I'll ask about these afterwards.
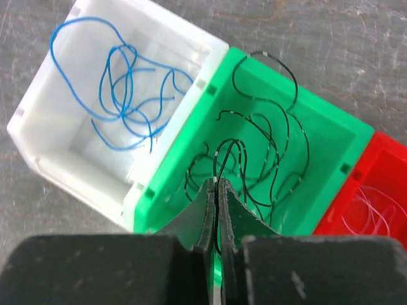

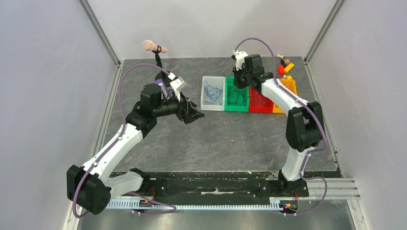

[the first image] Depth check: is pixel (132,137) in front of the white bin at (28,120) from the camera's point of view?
No

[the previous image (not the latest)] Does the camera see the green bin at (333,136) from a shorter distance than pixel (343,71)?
Yes

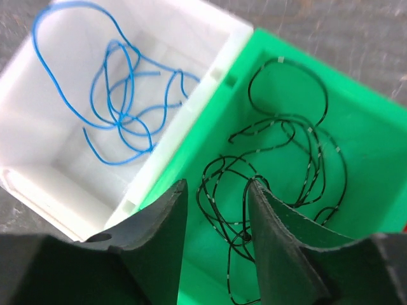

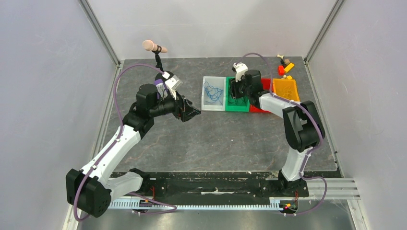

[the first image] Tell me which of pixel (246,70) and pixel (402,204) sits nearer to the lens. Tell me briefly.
In the depth comparison of pixel (246,70) and pixel (402,204), the closer one is pixel (246,70).

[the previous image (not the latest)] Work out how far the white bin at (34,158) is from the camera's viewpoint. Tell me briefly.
The white bin at (34,158) has a depth from the camera of 8.9 inches.

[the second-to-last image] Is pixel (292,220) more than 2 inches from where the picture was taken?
Yes

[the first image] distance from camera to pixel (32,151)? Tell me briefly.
From the lens, pixel (32,151) is about 9.7 inches away.

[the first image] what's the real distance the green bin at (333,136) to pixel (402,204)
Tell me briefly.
Measured in 3D, the distance from the green bin at (333,136) to pixel (402,204) is 4.1 inches.

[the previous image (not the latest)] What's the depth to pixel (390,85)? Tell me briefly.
The camera is separated from pixel (390,85) by 8.5 inches.

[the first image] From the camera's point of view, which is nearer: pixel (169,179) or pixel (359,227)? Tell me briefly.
Checking pixel (169,179) against pixel (359,227), the one with less depth is pixel (169,179).

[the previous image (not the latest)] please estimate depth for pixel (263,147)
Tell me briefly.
The camera is separated from pixel (263,147) by 8.6 inches.

